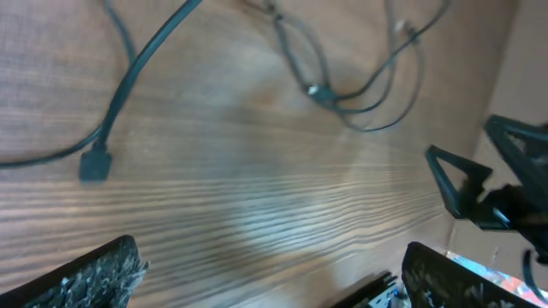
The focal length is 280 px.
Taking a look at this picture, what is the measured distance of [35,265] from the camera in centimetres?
16.5

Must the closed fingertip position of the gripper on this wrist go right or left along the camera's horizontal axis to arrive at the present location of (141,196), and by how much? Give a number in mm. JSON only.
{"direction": "left", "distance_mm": 93}

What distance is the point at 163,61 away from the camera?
0.18m

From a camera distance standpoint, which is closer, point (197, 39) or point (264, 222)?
point (197, 39)

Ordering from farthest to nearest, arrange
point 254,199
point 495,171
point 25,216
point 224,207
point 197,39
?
point 495,171
point 254,199
point 224,207
point 197,39
point 25,216

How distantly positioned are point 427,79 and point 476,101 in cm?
30.5

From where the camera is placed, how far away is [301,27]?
25.4cm

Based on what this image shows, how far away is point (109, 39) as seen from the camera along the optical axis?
0.16 m

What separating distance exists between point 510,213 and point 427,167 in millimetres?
303

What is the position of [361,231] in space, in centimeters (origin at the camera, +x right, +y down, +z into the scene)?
(13.6, 11.9, 43.1)

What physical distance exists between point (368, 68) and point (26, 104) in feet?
1.06

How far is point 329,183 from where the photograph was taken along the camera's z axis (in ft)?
1.12

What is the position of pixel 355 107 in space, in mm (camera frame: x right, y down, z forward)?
(99, -58, 339)

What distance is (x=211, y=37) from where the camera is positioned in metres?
0.20

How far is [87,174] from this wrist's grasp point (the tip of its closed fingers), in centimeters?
13.9

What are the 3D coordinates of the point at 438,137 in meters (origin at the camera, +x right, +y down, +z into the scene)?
(0.327, -0.035, 0.549)

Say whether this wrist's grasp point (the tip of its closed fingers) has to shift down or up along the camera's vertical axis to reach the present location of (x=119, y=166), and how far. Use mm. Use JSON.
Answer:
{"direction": "up", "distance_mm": 26}

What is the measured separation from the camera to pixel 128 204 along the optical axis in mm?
191

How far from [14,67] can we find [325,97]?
0.802 feet

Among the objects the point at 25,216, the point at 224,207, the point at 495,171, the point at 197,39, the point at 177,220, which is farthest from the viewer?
the point at 495,171

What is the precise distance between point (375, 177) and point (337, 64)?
195mm

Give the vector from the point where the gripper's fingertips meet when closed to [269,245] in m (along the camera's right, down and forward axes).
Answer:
(-0.005, 0.063, 0.202)

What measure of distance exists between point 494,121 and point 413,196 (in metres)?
0.33

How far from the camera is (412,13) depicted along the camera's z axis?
0.37 metres

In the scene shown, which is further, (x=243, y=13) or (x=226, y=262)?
(x=226, y=262)

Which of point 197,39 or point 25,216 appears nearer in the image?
point 25,216

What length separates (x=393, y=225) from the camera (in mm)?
507
